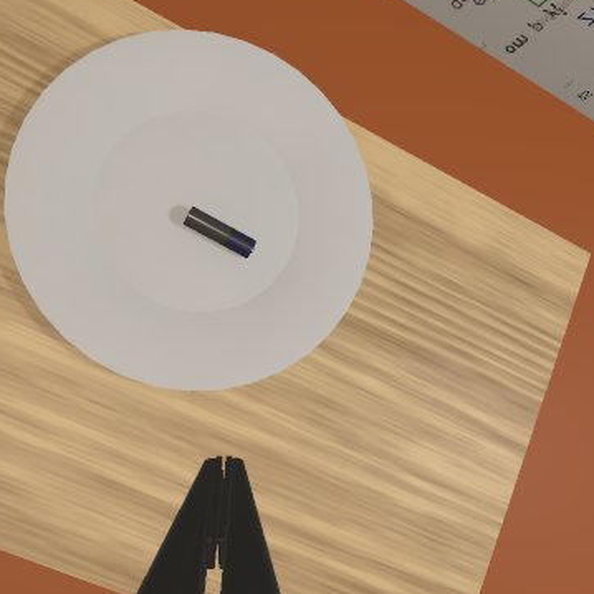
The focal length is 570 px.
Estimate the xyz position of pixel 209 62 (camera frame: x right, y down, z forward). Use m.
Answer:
(-0.062, -0.166, 0.401)

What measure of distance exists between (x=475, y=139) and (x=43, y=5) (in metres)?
0.338

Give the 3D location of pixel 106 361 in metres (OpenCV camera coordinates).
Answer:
(-0.122, 0.042, 0.355)

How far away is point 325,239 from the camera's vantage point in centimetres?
41.3

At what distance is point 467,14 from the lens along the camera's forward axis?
0.811 meters

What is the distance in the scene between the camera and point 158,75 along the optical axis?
390 mm

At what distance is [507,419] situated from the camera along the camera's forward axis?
1.477ft

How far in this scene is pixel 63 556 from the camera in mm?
348

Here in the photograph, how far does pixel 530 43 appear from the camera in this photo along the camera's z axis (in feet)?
2.676

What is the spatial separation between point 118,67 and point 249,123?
9.7 cm

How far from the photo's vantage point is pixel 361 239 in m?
0.417

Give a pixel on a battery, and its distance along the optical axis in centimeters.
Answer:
[219, 232], 38.3 centimeters

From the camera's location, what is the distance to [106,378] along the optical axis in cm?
36.8

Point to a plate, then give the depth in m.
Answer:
[136, 192], 0.384 m
